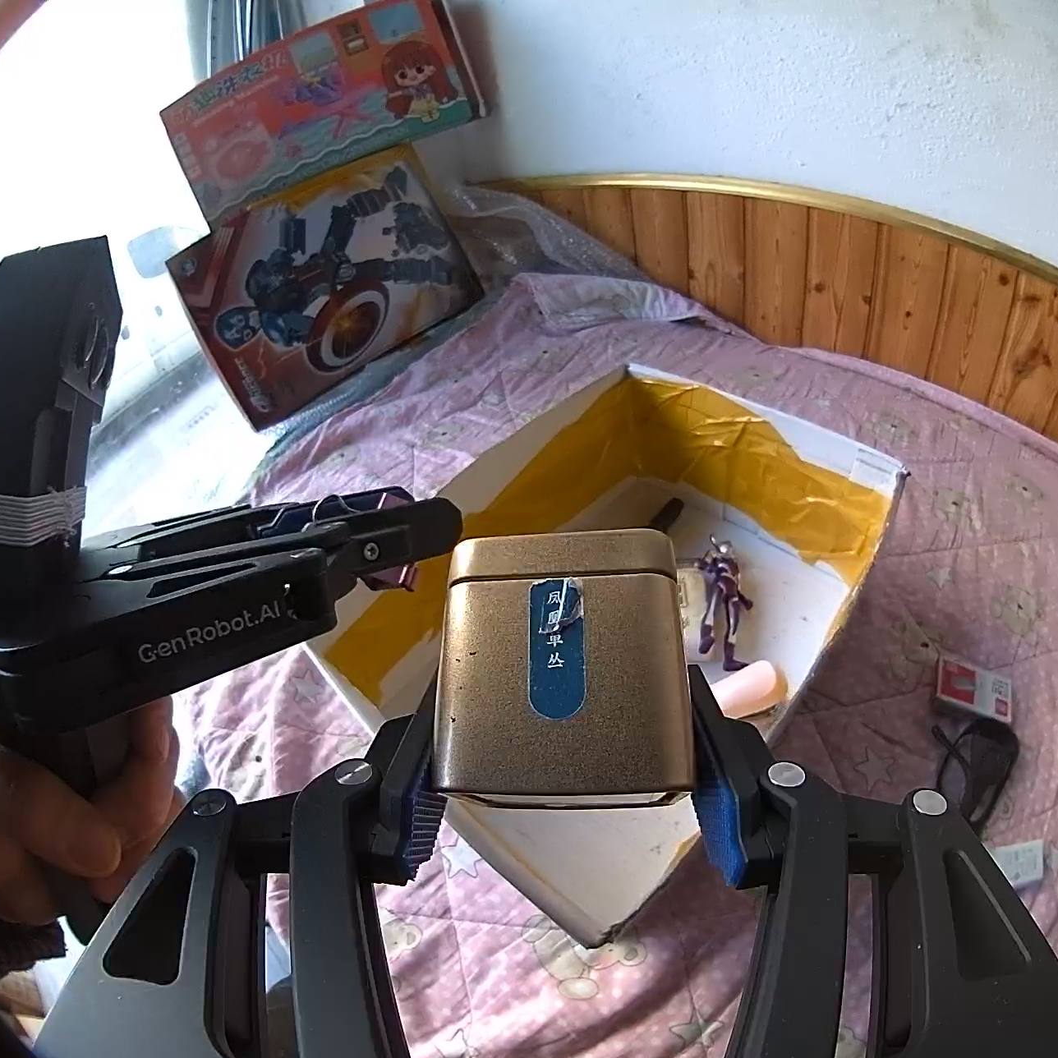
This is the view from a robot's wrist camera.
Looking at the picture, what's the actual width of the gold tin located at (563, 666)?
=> approximately 4.4 cm
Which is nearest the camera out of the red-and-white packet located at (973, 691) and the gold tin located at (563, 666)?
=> the gold tin
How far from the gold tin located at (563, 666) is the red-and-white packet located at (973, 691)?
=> approximately 33.0 cm
